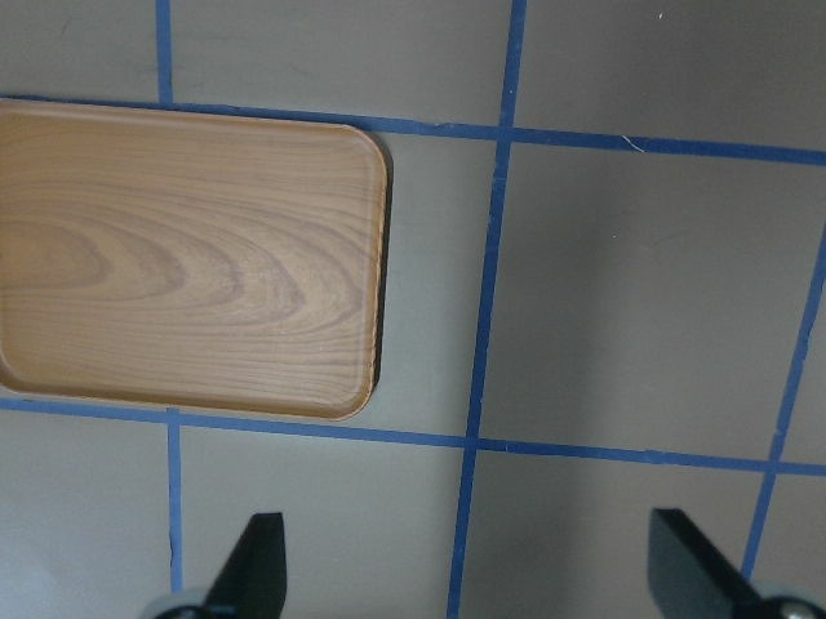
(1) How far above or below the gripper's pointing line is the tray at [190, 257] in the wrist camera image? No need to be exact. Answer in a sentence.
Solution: You need 7 cm up.
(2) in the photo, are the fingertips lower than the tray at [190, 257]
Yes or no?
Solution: Yes.
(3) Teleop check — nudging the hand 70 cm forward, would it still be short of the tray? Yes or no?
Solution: No.
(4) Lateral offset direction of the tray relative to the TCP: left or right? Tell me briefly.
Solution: Left, I think.
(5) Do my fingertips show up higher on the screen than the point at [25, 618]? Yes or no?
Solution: Yes.
